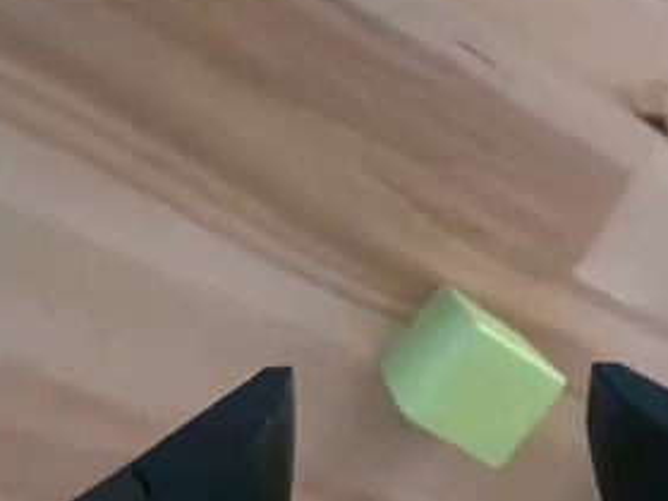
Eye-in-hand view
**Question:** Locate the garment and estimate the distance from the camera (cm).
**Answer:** I don't see any garment in this image.

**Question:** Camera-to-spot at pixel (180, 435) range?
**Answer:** About 8.4 cm from the camera.

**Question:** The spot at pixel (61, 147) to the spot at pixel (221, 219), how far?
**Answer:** Around 4.0 cm.

